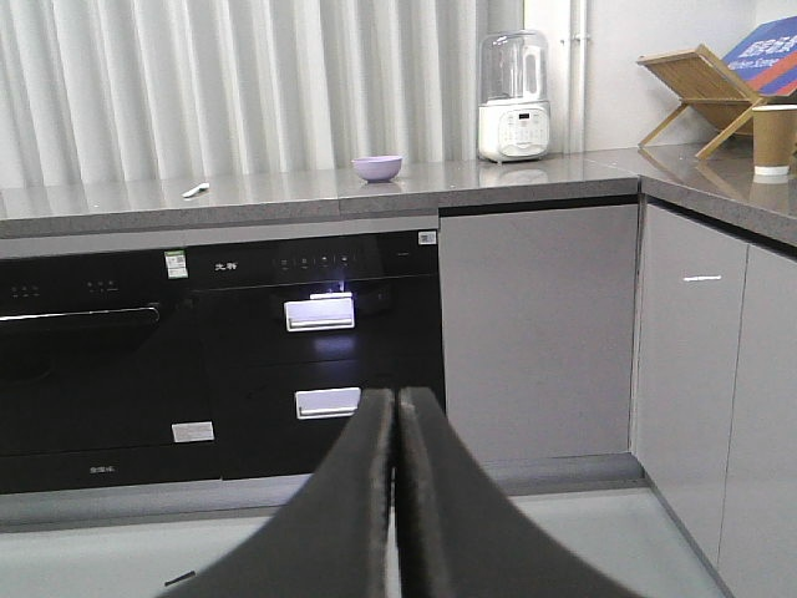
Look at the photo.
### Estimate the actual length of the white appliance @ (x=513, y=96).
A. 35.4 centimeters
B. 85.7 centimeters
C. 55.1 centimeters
A

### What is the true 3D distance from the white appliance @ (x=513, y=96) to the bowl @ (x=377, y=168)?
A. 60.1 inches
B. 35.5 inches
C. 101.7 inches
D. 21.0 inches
D

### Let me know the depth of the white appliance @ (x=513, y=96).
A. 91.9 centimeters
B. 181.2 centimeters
B

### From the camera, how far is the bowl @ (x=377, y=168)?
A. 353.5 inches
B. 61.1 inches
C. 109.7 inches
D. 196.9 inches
B

